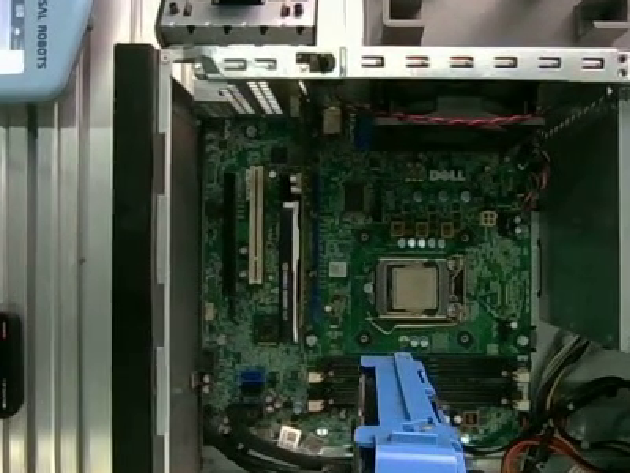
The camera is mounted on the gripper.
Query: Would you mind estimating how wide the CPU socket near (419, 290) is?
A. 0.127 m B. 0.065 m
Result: B
